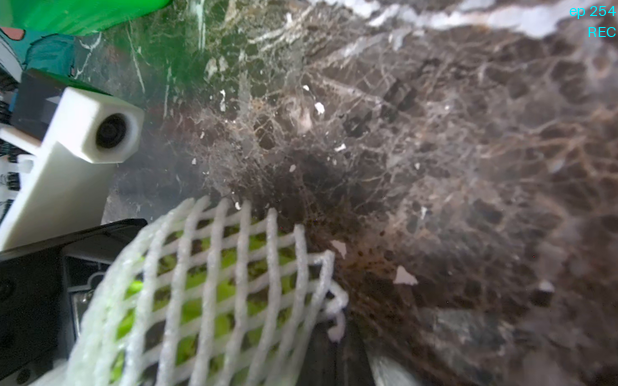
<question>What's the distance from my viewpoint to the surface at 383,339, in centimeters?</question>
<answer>10.1 cm.</answer>
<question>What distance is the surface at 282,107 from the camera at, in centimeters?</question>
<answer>13.4 cm.</answer>
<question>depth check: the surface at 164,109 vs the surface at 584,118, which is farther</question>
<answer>The surface at 164,109.</answer>
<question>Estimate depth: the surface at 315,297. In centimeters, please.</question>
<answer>9.1 cm.</answer>
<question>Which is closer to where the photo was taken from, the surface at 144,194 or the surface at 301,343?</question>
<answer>The surface at 301,343.</answer>
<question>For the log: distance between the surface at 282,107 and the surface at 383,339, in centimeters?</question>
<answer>10.1 cm.</answer>
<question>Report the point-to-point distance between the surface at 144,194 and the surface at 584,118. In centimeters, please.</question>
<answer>30.4 cm.</answer>
